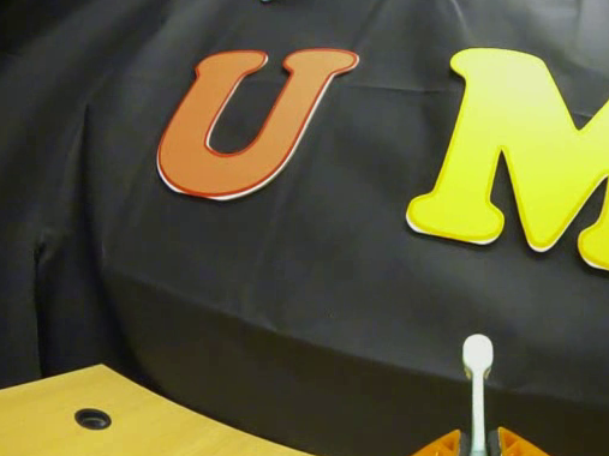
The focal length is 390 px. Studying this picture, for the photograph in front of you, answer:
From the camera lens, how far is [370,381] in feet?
1.188

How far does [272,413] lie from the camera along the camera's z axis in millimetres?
405

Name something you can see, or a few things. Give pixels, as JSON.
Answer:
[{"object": "white toothbrush", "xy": [477, 371]}]

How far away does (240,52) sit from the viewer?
0.567 m

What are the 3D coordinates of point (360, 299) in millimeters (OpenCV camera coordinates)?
(57, 83, 386)

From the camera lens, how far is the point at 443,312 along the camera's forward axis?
13.81 inches

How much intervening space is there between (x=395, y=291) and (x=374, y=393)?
0.124 metres

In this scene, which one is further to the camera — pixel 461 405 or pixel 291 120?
pixel 291 120

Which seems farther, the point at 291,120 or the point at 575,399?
the point at 291,120

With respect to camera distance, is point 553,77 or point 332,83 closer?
point 553,77

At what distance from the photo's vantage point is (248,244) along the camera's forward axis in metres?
0.453

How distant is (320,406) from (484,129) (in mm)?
396

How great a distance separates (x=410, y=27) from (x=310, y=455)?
644 mm

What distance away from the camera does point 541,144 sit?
0.359 m

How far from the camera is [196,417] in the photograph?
0.448m

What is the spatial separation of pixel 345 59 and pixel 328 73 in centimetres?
3.4

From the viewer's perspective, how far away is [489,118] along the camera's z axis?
0.390 meters

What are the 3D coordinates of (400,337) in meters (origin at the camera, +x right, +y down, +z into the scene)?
(0.092, 0.124, 0.360)
